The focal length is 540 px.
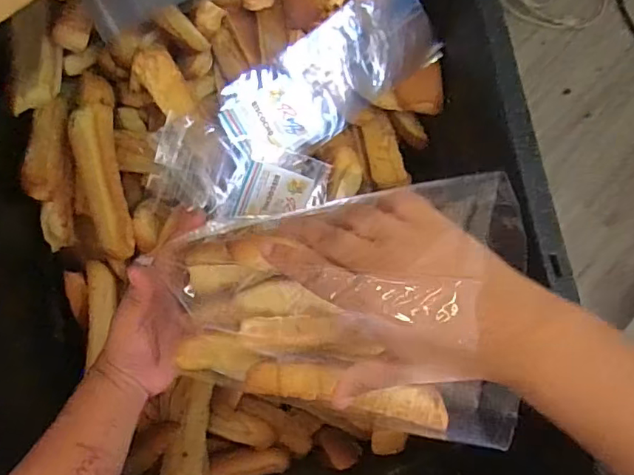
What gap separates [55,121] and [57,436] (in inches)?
12.13

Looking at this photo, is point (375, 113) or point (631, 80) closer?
point (375, 113)

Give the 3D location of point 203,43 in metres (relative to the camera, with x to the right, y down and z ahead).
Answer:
(-0.111, -0.190, 0.523)

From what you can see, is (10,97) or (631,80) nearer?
(10,97)

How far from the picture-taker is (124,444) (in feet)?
1.255

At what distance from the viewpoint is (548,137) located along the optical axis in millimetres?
892

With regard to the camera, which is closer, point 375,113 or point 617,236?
point 375,113

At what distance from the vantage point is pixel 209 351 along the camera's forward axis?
1.307 ft

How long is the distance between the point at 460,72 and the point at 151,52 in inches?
11.68

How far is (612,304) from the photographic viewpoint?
2.667 ft

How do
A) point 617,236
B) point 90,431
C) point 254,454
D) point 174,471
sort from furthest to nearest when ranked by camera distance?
1. point 617,236
2. point 254,454
3. point 174,471
4. point 90,431

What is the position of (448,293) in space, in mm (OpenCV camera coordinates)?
(64, 28, 267)

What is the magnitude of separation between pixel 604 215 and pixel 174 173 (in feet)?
2.243

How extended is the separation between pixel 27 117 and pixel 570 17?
0.866 metres

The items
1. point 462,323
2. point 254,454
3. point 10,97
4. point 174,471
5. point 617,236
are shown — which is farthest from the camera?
point 617,236

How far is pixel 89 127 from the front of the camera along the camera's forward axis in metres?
0.506

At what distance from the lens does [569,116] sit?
2.949 ft

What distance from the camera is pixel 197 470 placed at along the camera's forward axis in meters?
0.526

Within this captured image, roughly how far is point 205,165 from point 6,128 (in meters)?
0.177

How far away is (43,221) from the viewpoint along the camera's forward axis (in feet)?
1.610

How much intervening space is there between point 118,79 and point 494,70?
0.359m

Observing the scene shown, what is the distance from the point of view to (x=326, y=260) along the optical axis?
30.1 centimetres

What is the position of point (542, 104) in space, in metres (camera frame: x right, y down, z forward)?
(0.365, -0.216, 0.903)
